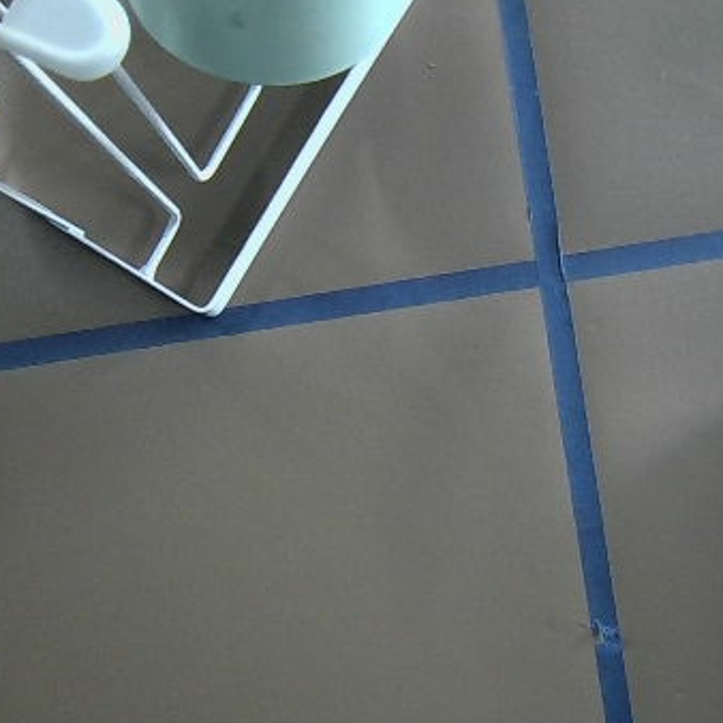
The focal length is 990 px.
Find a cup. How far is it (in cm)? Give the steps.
Pixel: (270, 24)
Edges: (142, 23), (394, 23)
Apparent size = 394 - 142 = 252 px
True size ≈ 6.6 cm
Depth = focal length * true size / apparent size = 990 * 6.6 / 252 = 25.9 cm
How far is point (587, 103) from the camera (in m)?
0.36
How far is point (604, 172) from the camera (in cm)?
35.7
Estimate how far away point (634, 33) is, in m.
0.36
